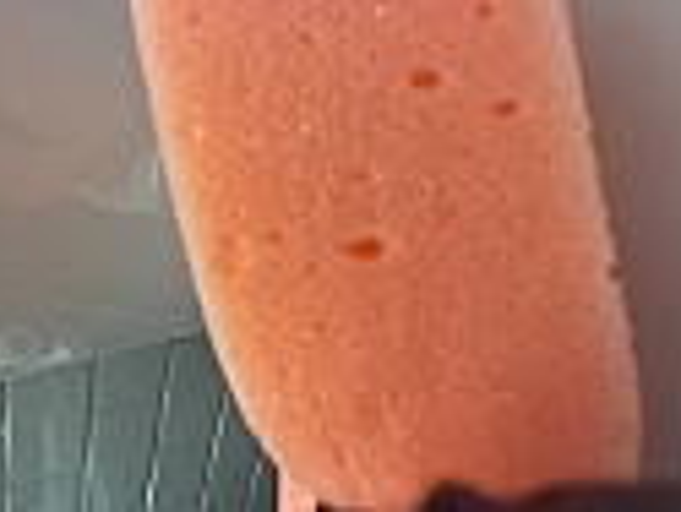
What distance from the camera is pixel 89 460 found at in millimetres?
530

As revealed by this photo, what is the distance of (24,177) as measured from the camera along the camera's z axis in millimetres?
231

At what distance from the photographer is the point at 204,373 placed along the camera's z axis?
563mm

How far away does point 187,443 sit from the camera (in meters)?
0.594

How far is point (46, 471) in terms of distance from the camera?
0.505 meters

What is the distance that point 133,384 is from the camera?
519mm

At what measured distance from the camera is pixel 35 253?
245mm

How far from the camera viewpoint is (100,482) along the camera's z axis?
550mm

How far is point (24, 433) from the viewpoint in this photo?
18.67 inches

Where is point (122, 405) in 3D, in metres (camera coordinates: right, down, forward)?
(-0.250, 0.172, 0.523)
